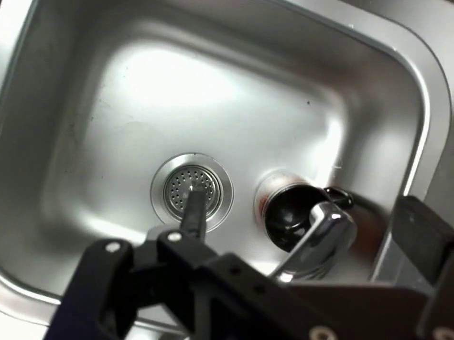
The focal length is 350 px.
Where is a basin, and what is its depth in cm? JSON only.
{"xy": [142, 94], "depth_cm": 49.4}
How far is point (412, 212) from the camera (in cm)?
14.2
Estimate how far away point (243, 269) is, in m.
0.096
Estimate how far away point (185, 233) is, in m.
0.123
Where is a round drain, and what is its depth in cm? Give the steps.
Pixel: (191, 171)
Endpoints: (152, 183), (233, 197)
Size in pixels = √((233 - 152)² + (197 - 183)²) = 82 px
True size ≈ 12.2 cm
Depth = focal length × true size / size in pixels = 350 × 12.2 / 82 = 52.1 cm
